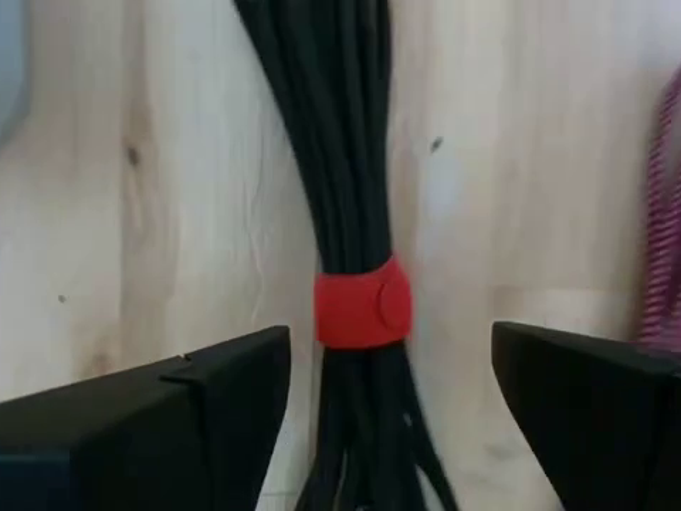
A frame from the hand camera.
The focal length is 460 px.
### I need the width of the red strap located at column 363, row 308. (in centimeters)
Something like 2.3 cm.

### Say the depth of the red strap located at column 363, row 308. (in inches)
Around 4.2 in.

